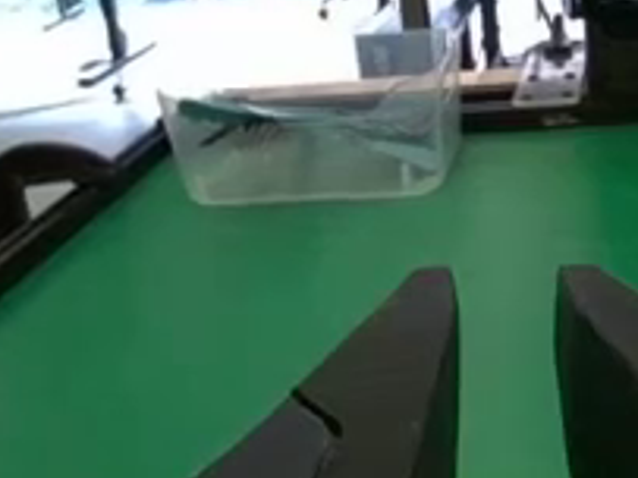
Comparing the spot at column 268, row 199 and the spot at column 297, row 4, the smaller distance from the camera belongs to the spot at column 268, row 199.
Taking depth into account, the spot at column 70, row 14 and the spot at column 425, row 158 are 430 cm apart.
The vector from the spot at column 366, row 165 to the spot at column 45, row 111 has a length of 395 cm.
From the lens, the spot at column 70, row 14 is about 469 cm away.
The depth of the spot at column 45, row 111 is 441 cm.
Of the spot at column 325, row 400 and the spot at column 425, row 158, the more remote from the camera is the spot at column 425, row 158.
